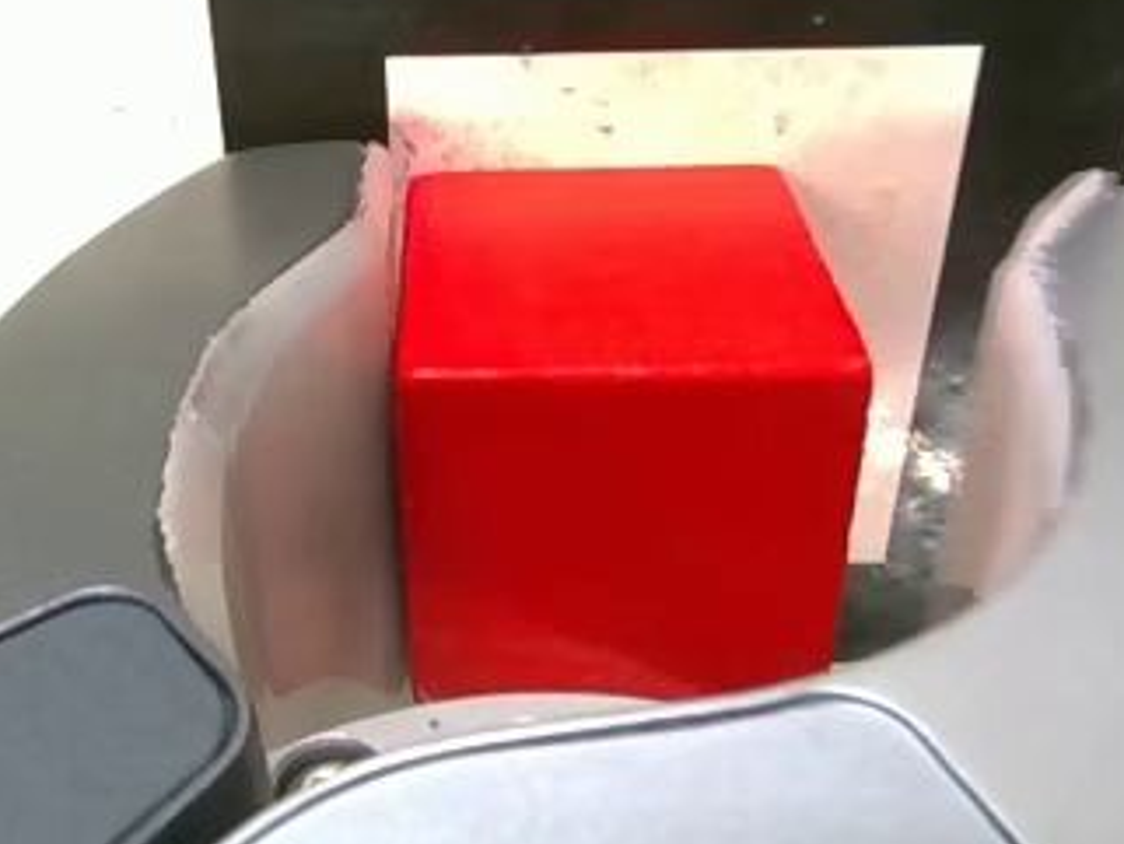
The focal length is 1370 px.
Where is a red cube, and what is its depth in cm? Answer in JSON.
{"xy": [632, 362], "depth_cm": 11.1}
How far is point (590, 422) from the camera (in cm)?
11.2
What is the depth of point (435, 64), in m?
0.14
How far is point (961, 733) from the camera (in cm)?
5.8
